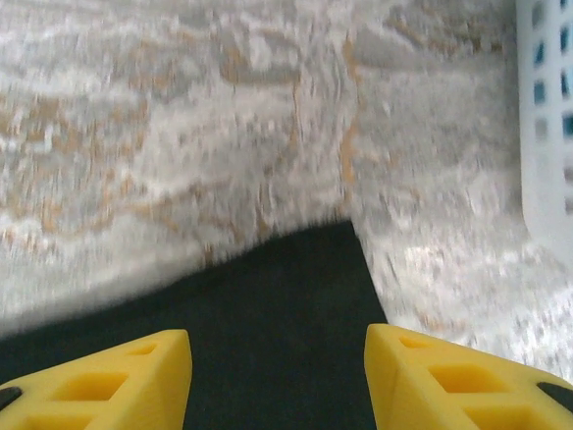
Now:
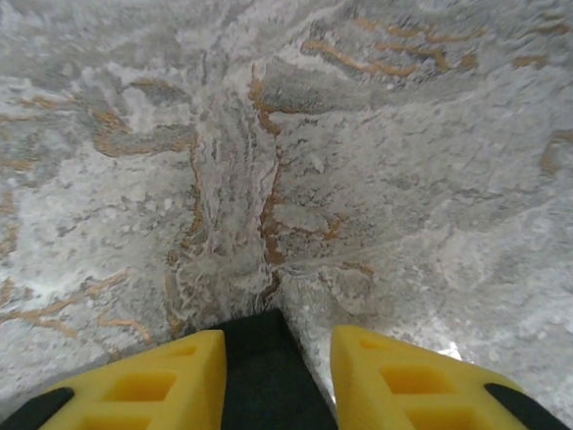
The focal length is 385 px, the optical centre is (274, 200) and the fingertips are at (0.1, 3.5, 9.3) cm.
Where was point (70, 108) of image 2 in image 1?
[206, 44]
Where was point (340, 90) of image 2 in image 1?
[407, 57]
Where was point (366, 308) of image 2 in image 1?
[412, 225]
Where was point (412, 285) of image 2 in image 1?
[447, 209]
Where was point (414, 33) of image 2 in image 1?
[460, 23]
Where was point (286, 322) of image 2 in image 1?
[354, 231]
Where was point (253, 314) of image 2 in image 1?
[326, 223]
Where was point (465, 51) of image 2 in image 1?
[494, 40]
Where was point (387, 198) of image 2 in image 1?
[433, 140]
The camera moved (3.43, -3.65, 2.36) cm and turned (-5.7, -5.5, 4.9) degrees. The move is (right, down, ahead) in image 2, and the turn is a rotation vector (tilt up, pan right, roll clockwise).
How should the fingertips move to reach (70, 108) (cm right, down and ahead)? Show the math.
In image 1: (206, 44)
Lens distortion: small
With the camera's turn undone = (206, 44) rotated by (5.7, 5.5, -4.9) degrees = (226, 5)
Parallax in x = 226 - 70 = 156 px
Pixels from centre = 226 - 274 = -48 px
Depth = (focal length × move right - pixels from centre × move ahead) / parallax = (385 × 3.43 - (-48) × 2.36) / 156 = (1320.55 - (-113.28)) / 156 = 1433.83 / 156 = 9.2 cm
Right of the camera = (x - centre x) × depth / focal length = (70 - 274) × 9.2 / 385 = -4.9 cm
Down from the camera = (y - centre y) × depth / focal length = (108 - 200) × 9.2 / 385 = -2.2 cm
From the fingertips = (right, down, depth) - fingertips = (-4.9, -2.2, 9.2) - (0.1, 3.5, 9.3) = (-5.0, -5.7, -0.1) cm
Between the fingers? no
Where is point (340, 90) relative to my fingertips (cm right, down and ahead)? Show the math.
In image 1: (407, 57)
Lens distortion: small
With the camera's turn undone = (407, 57) rotated by (5.7, 5.5, -4.9) degrees = (441, -9)
Parallax in x = 441 - 340 = 101 px
Pixels from centre = 441 - 274 = 167 px
Depth = (focal length × move right - pixels from centre × move ahead) / parallax = (385 × 3.43 - 167 × 2.36) / 101 = (1320.55 - 394.12) / 101 = 926.43 / 101 = 9.2 cm
Right of the camera = (x - centre x) × depth / focal length = (340 - 274) × 9.2 / 385 = 1.6 cm
Down from the camera = (y - centre y) × depth / focal length = (90 - 200) × 9.2 / 385 = -2.6 cm
From the fingertips = (right, down, depth) - fingertips = (1.6, -2.6, 9.2) - (0.1, 3.5, 9.3) = (1.5, -6.1, -0.1) cm
Between the fingers? no
